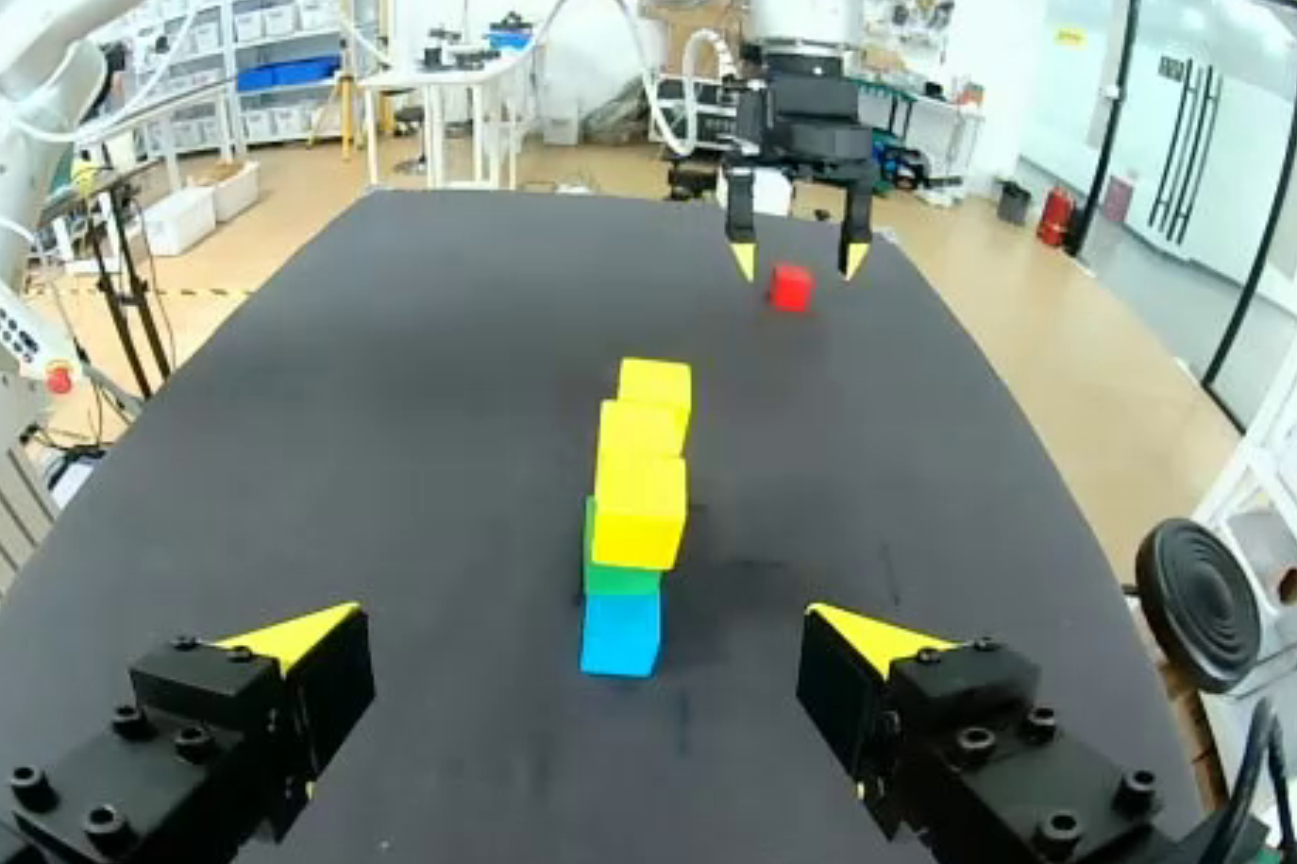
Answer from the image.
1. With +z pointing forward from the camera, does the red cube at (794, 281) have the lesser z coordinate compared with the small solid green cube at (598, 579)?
No
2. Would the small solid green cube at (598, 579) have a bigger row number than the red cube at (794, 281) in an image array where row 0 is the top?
Yes
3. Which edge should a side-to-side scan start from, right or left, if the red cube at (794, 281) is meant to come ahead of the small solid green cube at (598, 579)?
Right
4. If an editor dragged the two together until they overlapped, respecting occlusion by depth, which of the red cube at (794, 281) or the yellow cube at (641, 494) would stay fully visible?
The yellow cube
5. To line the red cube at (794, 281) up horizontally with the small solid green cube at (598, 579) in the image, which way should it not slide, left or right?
Right
